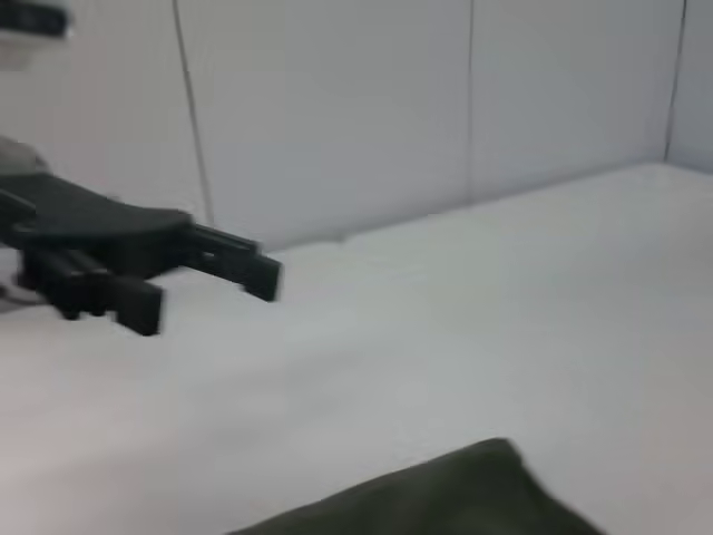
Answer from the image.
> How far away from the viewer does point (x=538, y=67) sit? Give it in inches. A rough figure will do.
I'd estimate 38 in.
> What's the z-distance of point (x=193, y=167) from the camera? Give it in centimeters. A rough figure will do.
It's 80 cm away.
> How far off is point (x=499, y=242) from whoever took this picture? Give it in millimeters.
Roughly 811 mm from the viewpoint.
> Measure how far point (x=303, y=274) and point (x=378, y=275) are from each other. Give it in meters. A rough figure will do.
The distance is about 0.09 m.
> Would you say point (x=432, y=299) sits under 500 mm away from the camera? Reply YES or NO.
NO
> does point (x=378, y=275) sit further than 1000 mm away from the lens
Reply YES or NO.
NO
